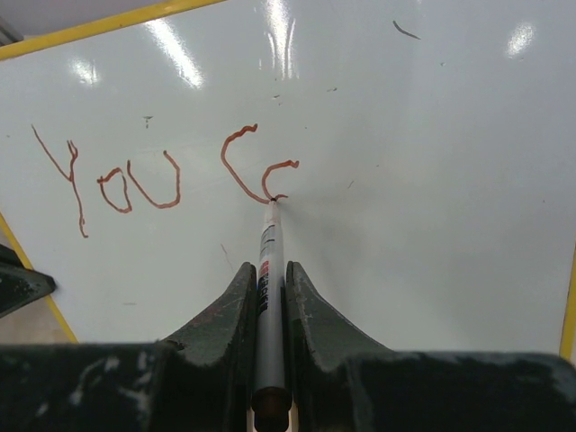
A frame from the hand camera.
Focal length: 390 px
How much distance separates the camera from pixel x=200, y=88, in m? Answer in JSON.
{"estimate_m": 0.193}

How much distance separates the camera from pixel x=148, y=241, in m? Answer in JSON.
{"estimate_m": 0.245}

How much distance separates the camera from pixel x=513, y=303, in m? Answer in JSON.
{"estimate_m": 0.219}

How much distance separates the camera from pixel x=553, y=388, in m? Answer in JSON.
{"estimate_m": 0.033}

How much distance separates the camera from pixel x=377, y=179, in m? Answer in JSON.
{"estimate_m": 0.198}

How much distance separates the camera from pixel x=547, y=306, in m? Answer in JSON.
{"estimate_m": 0.214}

